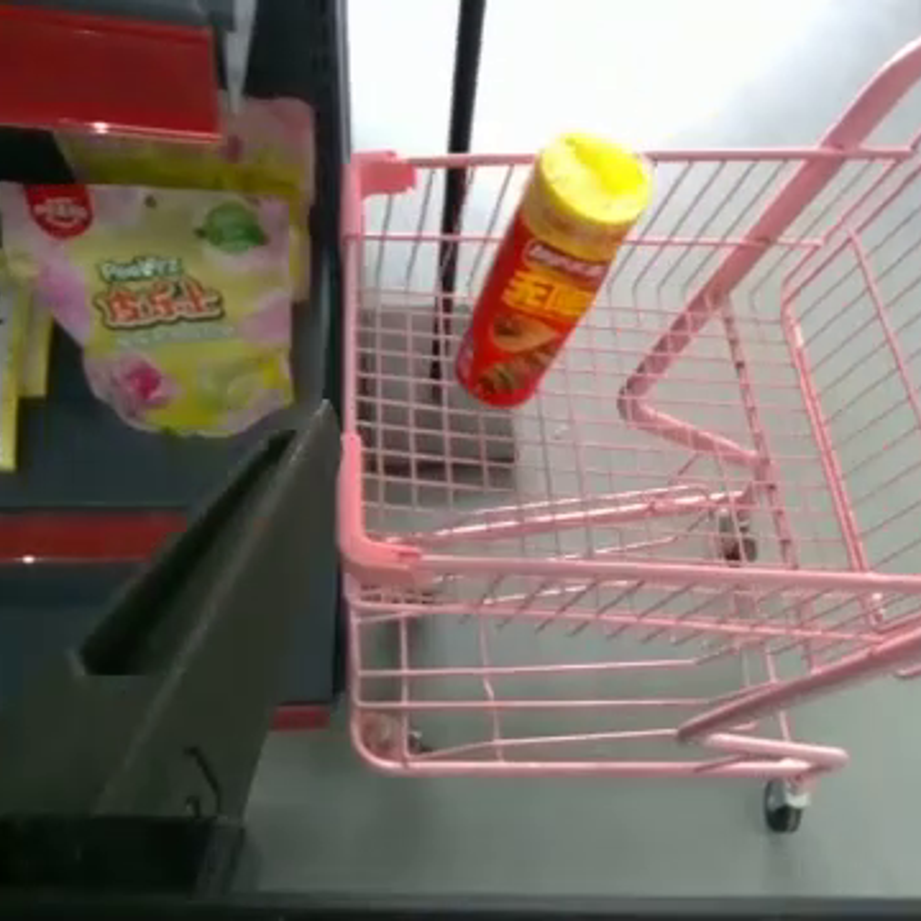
- Say which is nearer to the lens: the yellow lid or the pale bag.
Options: the pale bag | the yellow lid
- the yellow lid
- Is the breadth of the yellow lid smaller than 0.1 m?
Options: Yes | No
- Yes
